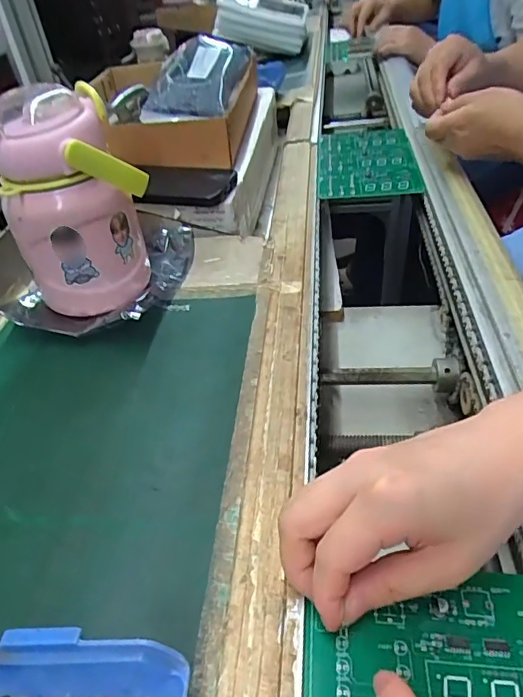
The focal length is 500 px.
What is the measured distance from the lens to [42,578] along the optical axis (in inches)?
10.12

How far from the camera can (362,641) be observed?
22.9 centimetres

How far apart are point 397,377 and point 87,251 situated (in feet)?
0.96

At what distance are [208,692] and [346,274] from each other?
1479 mm

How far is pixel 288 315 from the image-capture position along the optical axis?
1.349 feet

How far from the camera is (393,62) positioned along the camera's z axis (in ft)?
3.36

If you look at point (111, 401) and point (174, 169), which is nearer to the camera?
point (111, 401)

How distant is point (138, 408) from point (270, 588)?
16.3 centimetres

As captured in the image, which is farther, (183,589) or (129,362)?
(129,362)

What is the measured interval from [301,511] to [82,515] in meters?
0.14

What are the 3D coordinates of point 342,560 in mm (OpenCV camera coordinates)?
(35, 92, 214)

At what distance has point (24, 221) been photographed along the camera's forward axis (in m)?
0.38

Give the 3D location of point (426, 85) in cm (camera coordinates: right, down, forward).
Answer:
(19.2, -30.5, 59.8)

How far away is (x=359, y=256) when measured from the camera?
1544 mm

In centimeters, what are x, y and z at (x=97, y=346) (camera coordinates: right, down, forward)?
(-13.4, -0.2, 40.2)

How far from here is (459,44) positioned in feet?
1.86

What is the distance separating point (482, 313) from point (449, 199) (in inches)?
7.77

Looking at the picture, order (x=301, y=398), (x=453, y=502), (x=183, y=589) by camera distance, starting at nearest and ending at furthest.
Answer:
1. (x=453, y=502)
2. (x=183, y=589)
3. (x=301, y=398)

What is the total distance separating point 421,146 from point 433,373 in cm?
35.6

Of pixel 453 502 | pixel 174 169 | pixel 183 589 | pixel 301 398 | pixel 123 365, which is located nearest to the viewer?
pixel 453 502

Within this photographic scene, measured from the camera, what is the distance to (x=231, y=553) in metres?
0.26

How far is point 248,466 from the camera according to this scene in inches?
11.76

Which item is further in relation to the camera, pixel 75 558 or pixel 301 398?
pixel 301 398
